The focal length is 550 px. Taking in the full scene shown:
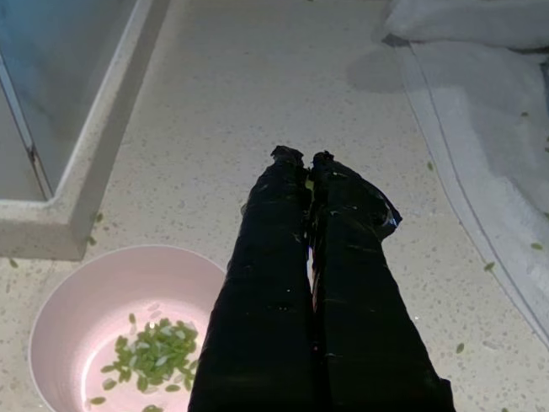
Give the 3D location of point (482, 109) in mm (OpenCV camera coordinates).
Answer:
(189, -88, 509)

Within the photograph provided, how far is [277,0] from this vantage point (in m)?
0.64

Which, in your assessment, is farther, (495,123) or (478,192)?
(495,123)

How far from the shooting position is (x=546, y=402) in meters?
0.32

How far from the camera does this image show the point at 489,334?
0.35m

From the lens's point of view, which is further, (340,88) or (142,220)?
(340,88)

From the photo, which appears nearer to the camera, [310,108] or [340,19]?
[310,108]

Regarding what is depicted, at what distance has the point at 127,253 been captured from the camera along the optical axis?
0.33 m

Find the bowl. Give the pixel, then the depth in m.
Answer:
[62, 329], 0.311 m

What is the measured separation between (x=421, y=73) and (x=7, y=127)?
1.274ft

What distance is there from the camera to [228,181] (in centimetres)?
43.8

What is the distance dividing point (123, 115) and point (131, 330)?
0.676ft

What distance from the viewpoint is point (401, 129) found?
0.49m

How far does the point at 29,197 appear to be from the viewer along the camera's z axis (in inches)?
13.92

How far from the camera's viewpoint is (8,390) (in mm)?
312

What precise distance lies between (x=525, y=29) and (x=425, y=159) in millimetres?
223

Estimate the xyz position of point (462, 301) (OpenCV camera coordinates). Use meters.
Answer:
(0.126, 0.064, 0.369)

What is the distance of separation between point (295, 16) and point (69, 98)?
12.79 inches
